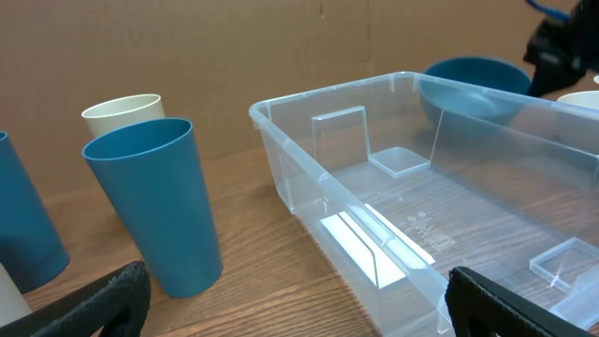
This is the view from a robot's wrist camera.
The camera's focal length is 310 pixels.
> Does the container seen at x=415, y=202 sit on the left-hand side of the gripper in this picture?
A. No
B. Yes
A.
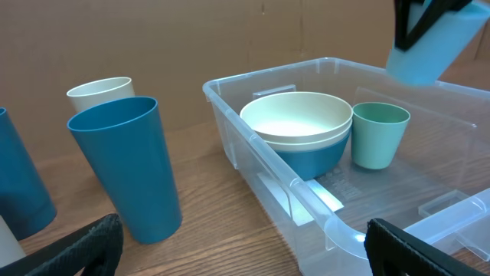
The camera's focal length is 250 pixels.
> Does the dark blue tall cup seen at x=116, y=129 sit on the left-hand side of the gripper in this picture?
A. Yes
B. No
A.
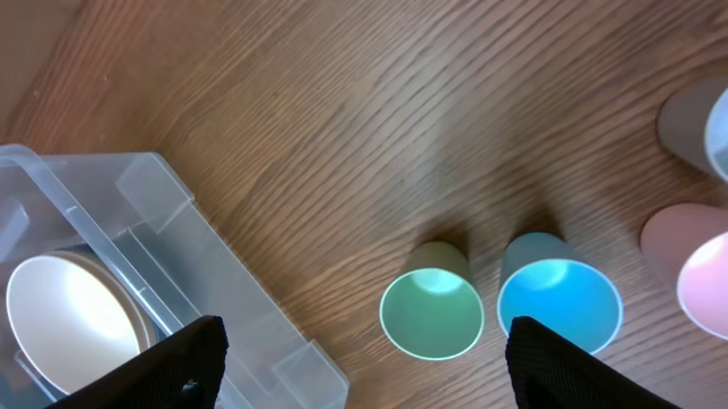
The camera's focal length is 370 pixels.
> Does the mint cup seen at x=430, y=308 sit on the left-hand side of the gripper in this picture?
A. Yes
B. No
B.
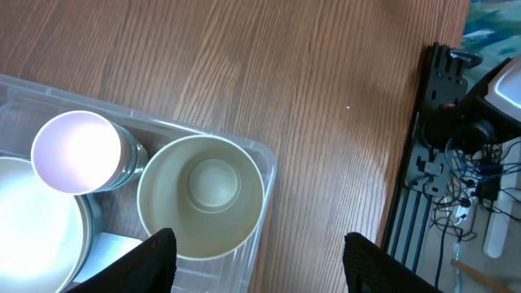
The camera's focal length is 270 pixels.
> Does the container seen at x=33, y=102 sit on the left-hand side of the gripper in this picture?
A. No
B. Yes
B.
